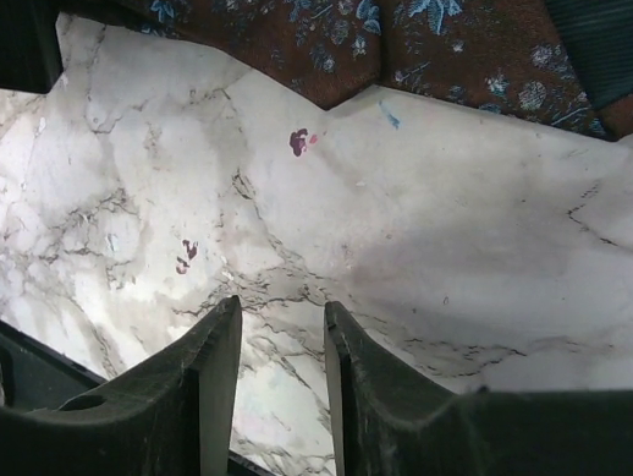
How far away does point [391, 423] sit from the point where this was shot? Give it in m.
Roughly 0.053 m from the viewpoint.
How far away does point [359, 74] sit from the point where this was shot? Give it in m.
Roughly 0.132 m from the viewpoint.
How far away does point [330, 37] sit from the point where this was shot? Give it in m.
Roughly 0.138 m from the viewpoint.
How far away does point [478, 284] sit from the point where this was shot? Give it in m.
Roughly 0.138 m from the viewpoint.
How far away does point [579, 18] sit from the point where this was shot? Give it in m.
Roughly 0.105 m from the viewpoint.
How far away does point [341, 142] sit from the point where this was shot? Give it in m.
Roughly 0.158 m from the viewpoint.
